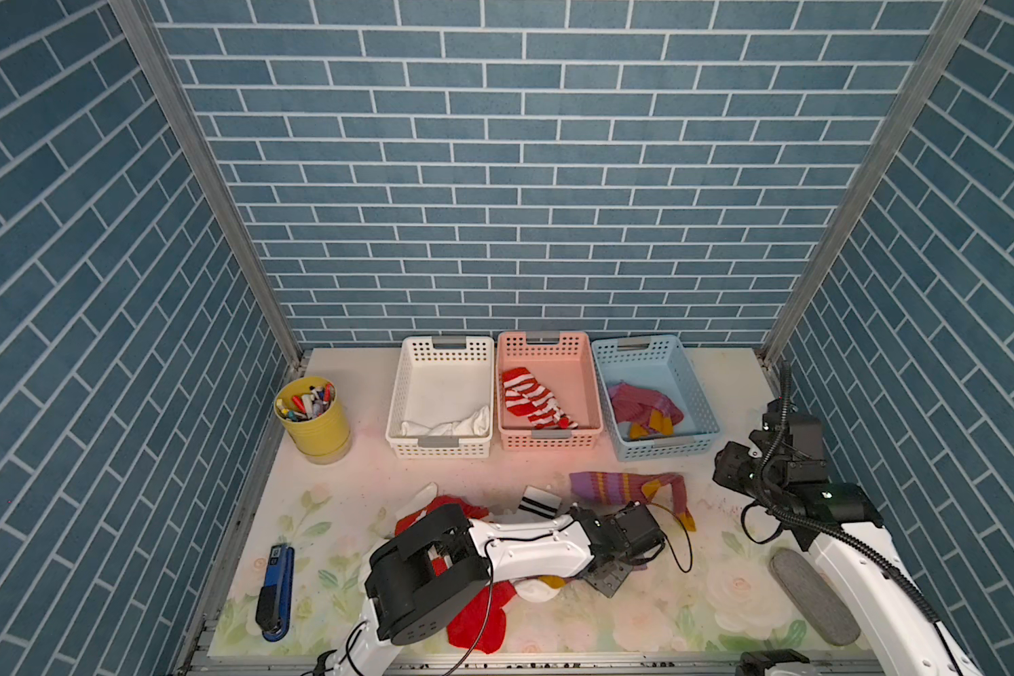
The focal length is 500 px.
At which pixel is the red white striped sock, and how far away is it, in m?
(532, 399), 1.072 m
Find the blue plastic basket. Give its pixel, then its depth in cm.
(657, 407), 103.7 cm
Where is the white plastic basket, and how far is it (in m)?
(439, 404), 1.139 m
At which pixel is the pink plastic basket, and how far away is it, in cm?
(548, 400), 107.4 cm
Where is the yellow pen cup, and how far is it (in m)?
(307, 407), 0.965 m
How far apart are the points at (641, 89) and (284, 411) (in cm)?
83.8
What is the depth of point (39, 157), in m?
0.593
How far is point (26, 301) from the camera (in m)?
0.572
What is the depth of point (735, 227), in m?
1.011
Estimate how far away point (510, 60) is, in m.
0.782
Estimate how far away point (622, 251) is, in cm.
105.0
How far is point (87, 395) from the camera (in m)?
0.660
